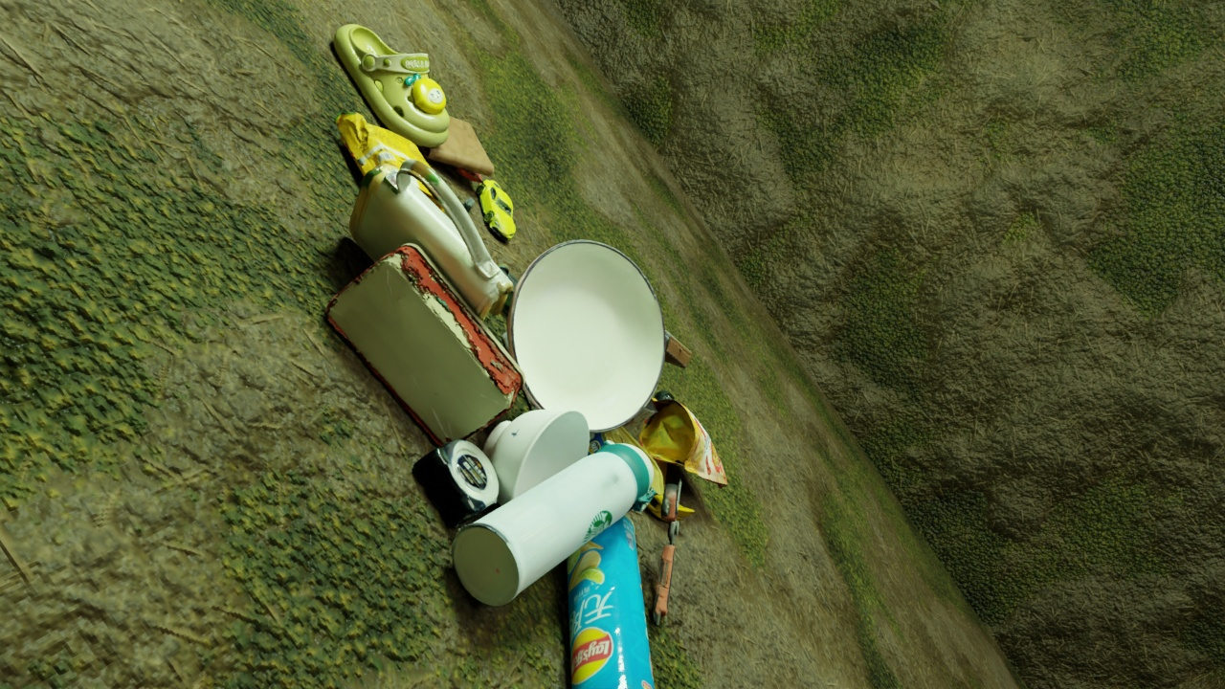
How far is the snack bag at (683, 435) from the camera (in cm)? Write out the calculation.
Opposite edges: (638, 439), (727, 477)
Actual span ≈ 13.0 cm
Apparent span = sqrt((727 - 638)^2 + (477 - 439)^2) = 97 px
Focal length ≈ 880 px
Distance from the camera = focal length * actual span / apparent span = 880 * 13.0 / 97 = 117.9 cm
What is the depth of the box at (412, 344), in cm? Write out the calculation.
Opposite edges: (363, 272), (491, 424)
Actual span ≈ 17.2 cm
Apparent span = sqrt((491 - 363)^2 + (424 - 272)^2) = 199 px
Distance from the camera = focal length * actual span / apparent span = 880 * 17.2 / 199 = 76.1 cm
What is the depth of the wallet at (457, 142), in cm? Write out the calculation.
Opposite edges: (429, 150), (494, 171)
Actual span ≈ 9.2 cm
Apparent span = sqrt((494 - 429)^2 + (171 - 150)^2) = 68 px
Distance from the camera = focal length * actual span / apparent span = 880 * 9.2 / 68 = 119.1 cm
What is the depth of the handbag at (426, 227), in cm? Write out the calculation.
Opposite edges: (355, 201), (513, 286)
Actual span ≈ 16.4 cm
Apparent span = sqrt((513 - 355)^2 + (286 - 201)^2) = 179 px
Distance from the camera = focal length * actual span / apparent span = 880 * 16.4 / 179 = 80.6 cm
